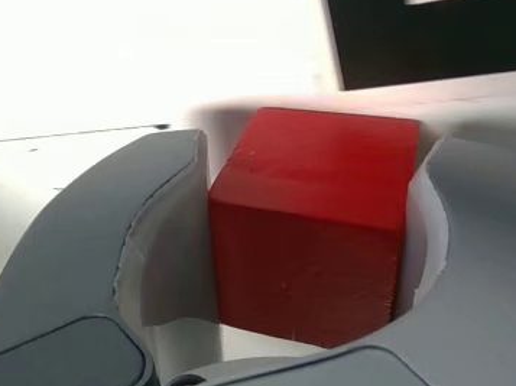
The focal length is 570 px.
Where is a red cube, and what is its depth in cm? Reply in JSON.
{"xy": [314, 224], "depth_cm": 11.1}
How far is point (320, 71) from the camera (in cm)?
13.6
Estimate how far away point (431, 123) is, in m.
0.134
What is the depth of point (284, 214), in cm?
11.2
